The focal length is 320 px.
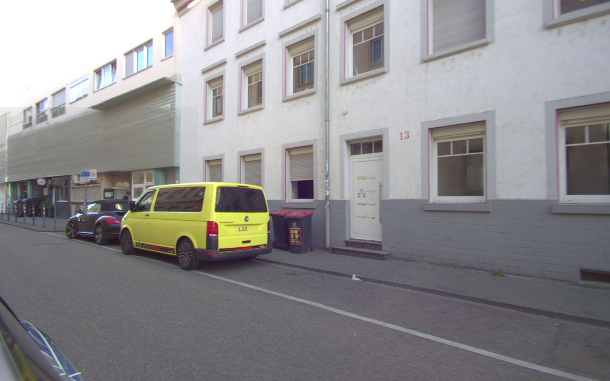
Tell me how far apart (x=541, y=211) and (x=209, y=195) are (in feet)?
20.4

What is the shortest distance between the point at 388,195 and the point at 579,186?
134 inches

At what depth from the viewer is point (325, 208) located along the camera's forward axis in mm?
8692

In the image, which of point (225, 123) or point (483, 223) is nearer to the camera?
point (483, 223)

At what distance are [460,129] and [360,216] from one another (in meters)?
3.06

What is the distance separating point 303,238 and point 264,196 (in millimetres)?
1626

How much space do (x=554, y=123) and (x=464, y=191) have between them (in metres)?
1.92

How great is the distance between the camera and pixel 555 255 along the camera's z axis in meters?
5.45

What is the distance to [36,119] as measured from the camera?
26.0 m

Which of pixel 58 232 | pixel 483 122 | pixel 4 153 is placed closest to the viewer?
pixel 483 122

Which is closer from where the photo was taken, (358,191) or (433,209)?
(433,209)

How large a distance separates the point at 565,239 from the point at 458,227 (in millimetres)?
1650

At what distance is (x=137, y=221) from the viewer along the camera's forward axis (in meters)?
8.25

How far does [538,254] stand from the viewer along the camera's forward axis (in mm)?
5558

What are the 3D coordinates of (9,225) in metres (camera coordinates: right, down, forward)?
(-16.65, 1.99, 18.12)

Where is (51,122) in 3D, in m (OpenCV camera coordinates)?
(-18.51, -4.86, 23.61)

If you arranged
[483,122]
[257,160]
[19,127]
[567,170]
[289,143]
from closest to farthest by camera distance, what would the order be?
[567,170]
[483,122]
[289,143]
[257,160]
[19,127]

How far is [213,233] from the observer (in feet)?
21.2

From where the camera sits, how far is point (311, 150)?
30.5 feet

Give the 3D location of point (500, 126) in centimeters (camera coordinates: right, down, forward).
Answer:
(379, -117, 601)

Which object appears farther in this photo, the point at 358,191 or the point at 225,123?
the point at 225,123

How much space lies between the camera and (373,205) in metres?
7.98

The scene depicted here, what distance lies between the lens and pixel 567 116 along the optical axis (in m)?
5.51
